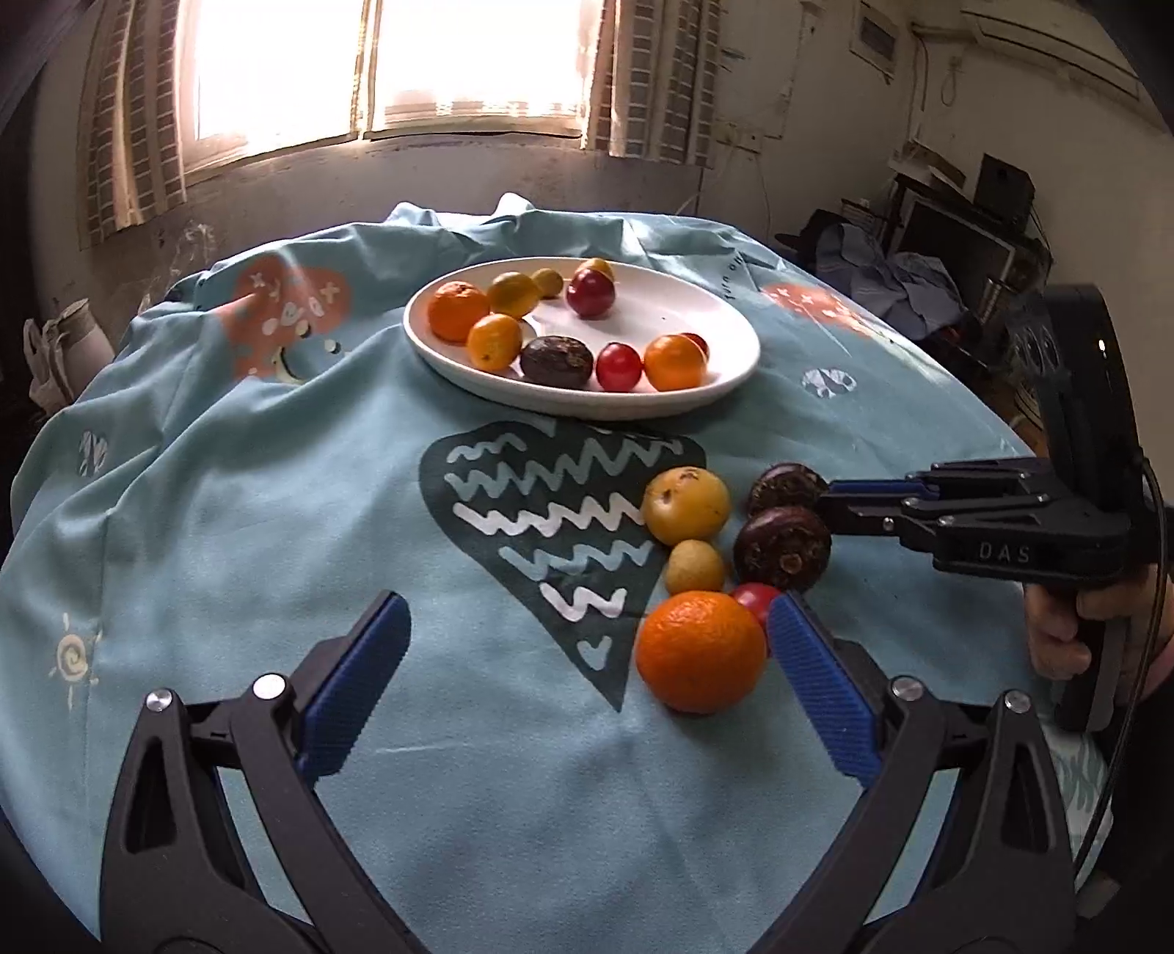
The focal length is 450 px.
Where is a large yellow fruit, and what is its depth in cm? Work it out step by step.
Position in the image: (686, 503)
Edges: (641, 511), (730, 501)
Span in the image = sqrt((730 - 641)**2 + (511 - 501)**2) = 90 px
Actual span ~ 4.0 cm
Distance = focal length * actual span / span in the image = 450 * 4.0 / 90 = 20.0 cm
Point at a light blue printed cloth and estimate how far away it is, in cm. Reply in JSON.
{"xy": [219, 514], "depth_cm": 16.7}
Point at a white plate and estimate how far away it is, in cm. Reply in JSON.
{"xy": [726, 323], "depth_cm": 33.8}
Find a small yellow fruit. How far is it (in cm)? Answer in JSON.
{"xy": [694, 565], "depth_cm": 17.3}
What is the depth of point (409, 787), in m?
0.11
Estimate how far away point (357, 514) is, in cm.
18.3
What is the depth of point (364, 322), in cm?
32.6
